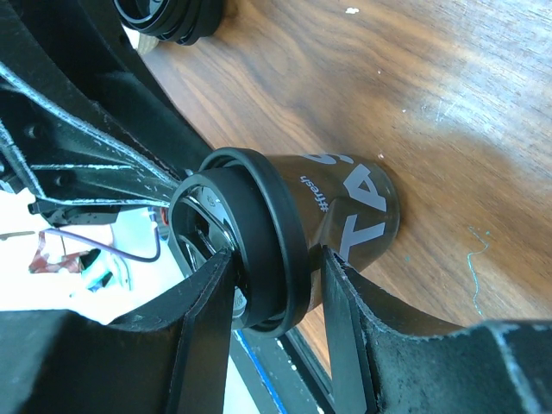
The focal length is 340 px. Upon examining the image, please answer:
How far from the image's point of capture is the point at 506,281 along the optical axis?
0.157 m

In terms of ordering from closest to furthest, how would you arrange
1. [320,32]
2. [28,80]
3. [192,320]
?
[192,320] < [28,80] < [320,32]

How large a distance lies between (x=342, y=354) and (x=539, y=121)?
0.125 meters

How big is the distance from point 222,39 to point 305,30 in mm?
111

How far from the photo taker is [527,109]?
13.8cm

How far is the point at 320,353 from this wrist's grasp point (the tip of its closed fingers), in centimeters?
17.2

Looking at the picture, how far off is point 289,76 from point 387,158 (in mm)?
101

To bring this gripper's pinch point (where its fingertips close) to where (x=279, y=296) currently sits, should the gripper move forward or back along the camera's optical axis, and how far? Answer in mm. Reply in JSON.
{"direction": "back", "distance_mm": 18}

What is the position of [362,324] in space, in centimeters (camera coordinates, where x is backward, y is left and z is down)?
(-7.3, -1.7, 2.4)

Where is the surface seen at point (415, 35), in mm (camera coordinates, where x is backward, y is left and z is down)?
(-168, -66, -88)

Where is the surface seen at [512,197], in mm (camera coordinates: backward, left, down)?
(-149, -102, -6)

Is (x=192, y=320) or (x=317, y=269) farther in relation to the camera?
(x=317, y=269)

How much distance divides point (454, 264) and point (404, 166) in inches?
2.31

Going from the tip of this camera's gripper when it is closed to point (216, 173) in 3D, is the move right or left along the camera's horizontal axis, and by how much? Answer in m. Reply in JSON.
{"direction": "left", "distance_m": 0.025}

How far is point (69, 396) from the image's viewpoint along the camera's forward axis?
3.4cm

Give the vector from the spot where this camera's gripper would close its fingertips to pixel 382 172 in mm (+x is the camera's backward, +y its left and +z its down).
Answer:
(-38, -56, -40)

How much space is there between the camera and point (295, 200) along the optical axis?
0.130 meters

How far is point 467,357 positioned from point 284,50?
247 mm

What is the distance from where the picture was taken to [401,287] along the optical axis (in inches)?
8.07

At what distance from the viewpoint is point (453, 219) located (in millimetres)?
172

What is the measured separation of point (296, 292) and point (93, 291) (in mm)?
1262

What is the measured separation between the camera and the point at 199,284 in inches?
3.89

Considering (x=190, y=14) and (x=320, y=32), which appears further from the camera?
(x=190, y=14)

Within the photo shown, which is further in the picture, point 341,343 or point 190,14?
point 190,14

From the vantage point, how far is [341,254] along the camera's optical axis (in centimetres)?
15.1

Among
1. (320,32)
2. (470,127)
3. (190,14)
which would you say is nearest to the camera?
(470,127)

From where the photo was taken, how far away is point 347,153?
0.714ft
